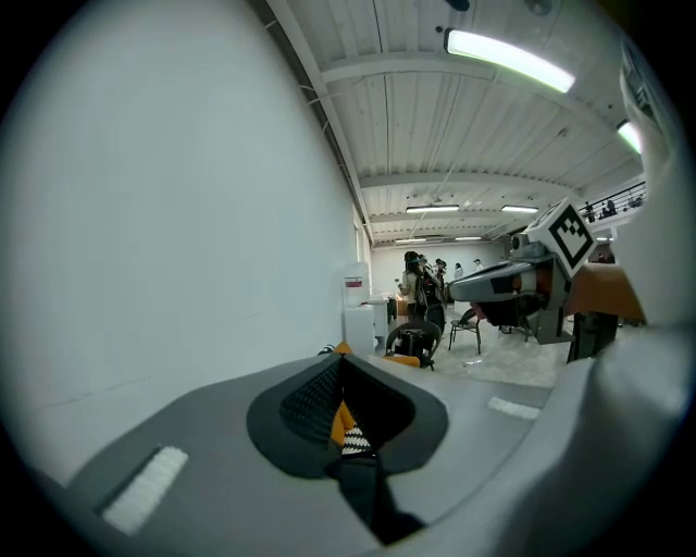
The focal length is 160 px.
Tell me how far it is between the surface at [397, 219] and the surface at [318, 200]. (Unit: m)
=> 3.28
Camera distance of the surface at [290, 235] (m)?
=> 0.85
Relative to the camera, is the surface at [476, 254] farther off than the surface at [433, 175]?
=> yes
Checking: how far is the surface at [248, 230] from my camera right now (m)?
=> 0.54
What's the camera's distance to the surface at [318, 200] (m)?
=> 1.28
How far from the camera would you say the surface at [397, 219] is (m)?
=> 4.04
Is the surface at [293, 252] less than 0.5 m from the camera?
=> no
